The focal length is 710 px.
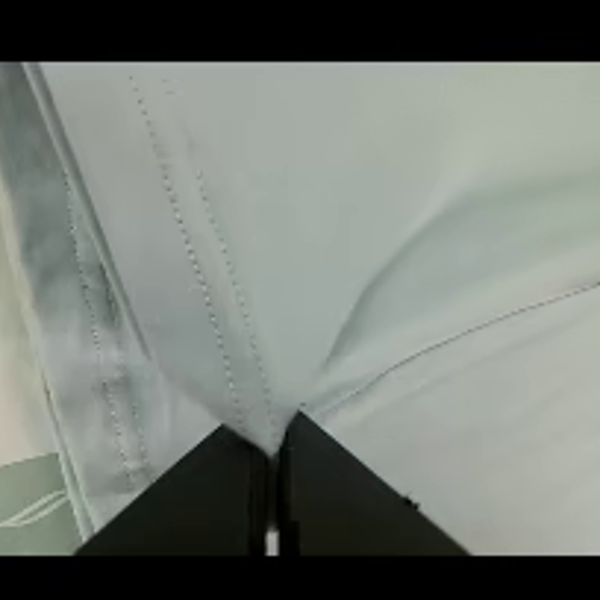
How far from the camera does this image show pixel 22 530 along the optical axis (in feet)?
0.710

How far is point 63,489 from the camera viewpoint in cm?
21.6

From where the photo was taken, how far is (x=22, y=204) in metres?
0.179

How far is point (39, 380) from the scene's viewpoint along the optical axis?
0.199m

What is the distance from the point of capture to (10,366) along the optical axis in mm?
194

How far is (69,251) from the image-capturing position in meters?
0.184

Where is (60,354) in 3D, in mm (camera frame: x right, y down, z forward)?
(-66, 15, 192)

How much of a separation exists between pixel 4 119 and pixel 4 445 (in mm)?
94

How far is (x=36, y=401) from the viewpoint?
20.1 centimetres

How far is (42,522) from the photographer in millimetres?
218

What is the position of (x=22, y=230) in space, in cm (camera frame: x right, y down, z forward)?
(-7.2, -1.8, 18.1)

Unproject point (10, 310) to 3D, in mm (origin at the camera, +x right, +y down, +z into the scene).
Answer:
(-78, 3, 188)

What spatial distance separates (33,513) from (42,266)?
83mm

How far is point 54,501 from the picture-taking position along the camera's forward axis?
0.710 feet
